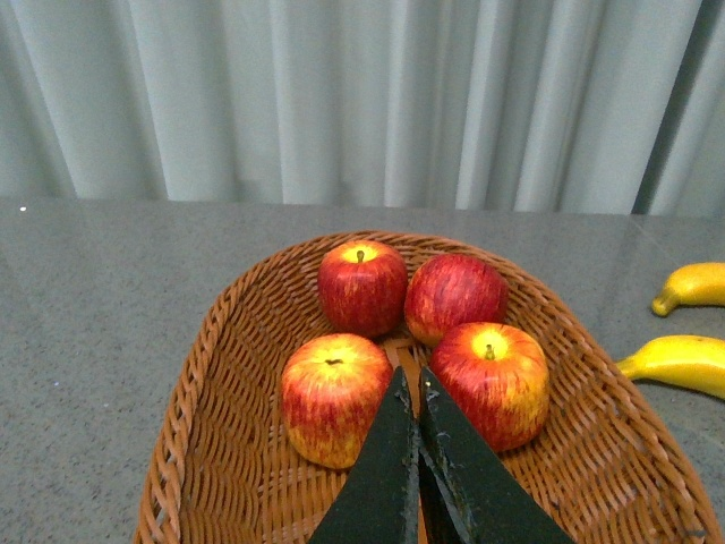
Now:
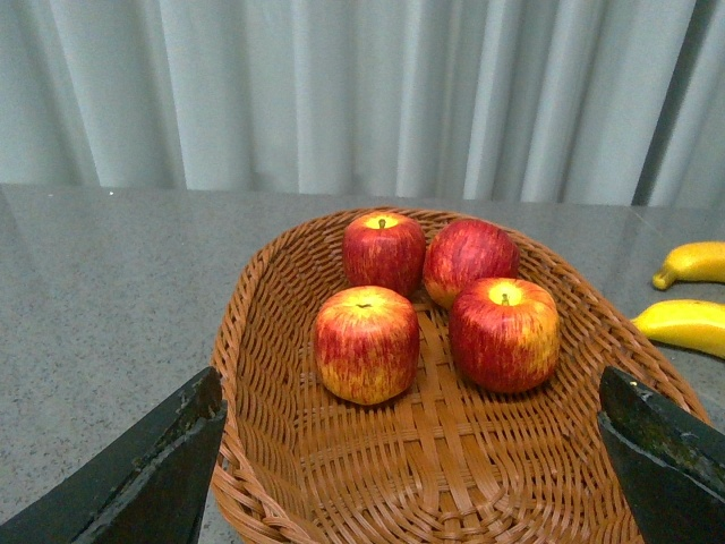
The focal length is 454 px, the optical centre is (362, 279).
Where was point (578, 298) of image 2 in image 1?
[570, 344]
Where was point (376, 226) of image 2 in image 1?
[354, 258]
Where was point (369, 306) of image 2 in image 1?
[340, 362]
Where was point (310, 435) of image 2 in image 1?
[275, 506]
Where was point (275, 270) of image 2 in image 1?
[245, 309]
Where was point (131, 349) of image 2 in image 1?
[92, 395]
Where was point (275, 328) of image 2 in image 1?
[242, 376]
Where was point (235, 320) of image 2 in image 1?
[192, 378]
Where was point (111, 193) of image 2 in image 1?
[87, 206]
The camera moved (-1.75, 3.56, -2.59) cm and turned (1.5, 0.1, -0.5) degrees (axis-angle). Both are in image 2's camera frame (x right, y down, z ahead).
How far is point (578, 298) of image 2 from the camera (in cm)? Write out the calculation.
Match in image 1: (570, 344)
Lens distortion: small
With the camera's turn undone = (570, 344) rotated by (-1.5, -0.1, 0.5) degrees = (569, 358)
Parallax in y = 358 - 298 = 60 px
Pixels from centre = 358 - 279 = 79 px
Depth = (focal length * move down - pixels from centre * move ahead) / parallax = (454 * 3.56 - 79 * (-2.59)) / 60 = (1616.24 - (-204.61)) / 60 = 1820.85 / 60 = 30.3 cm
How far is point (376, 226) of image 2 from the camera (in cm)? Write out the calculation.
Match in image 1: (354, 258)
Lens distortion: small
With the camera's turn undone = (354, 258) rotated by (-1.5, -0.1, 0.5) degrees = (353, 270)
Parallax in y = 270 - 226 = 44 px
Pixels from centre = 270 - 279 = -9 px
Depth = (focal length * move down - pixels from centre * move ahead) / parallax = (454 * 3.56 - (-9) * (-2.59)) / 44 = (1616.24 - 23.31) / 44 = 1592.93 / 44 = 36.2 cm
